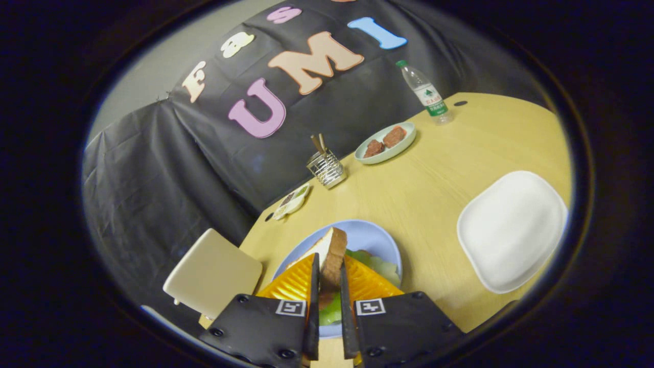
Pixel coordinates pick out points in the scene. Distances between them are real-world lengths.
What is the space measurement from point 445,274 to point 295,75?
882 mm

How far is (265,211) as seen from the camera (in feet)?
2.763

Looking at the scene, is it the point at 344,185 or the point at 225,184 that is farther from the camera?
the point at 225,184

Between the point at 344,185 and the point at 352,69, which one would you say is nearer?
the point at 344,185

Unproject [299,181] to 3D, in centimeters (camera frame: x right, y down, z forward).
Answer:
(-16.6, -5.7, 87.2)

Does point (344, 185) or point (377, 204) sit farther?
point (344, 185)

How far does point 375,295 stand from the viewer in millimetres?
81

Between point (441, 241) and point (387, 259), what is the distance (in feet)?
0.223

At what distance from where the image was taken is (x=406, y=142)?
36.5 centimetres

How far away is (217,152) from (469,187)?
1.121m

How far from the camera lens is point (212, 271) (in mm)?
217

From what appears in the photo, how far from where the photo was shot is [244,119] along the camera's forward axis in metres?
0.726

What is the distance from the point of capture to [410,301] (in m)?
0.061

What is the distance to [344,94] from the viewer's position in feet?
2.018

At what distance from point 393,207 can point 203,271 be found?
36.3cm

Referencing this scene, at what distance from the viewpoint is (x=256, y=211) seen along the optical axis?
969mm

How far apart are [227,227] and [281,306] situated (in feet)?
3.079

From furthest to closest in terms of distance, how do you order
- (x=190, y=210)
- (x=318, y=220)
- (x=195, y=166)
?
(x=195, y=166), (x=190, y=210), (x=318, y=220)

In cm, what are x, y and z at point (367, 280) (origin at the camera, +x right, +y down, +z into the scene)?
(2.5, 7.1, 9.9)

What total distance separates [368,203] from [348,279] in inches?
8.92

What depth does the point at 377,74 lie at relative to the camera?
1.751ft

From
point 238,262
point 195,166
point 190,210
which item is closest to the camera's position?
point 238,262

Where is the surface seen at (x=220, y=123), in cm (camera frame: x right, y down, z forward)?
(-64.2, -44.5, 74.8)
